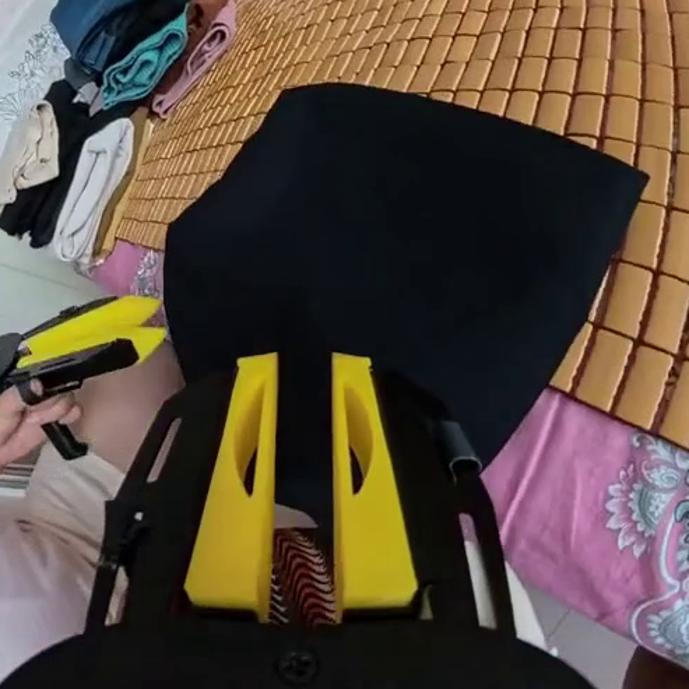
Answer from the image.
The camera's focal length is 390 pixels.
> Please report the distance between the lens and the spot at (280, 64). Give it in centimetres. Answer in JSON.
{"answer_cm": 46.8}
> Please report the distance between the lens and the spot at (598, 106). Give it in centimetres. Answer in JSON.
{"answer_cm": 21.8}
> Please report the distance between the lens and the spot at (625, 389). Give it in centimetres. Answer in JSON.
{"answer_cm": 18.2}
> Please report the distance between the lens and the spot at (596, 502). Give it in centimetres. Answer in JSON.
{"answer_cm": 18.0}
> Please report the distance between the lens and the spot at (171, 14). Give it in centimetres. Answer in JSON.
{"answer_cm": 51.4}
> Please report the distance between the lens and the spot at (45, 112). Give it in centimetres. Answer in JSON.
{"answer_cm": 53.8}
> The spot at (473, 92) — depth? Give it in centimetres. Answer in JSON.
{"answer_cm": 28.1}
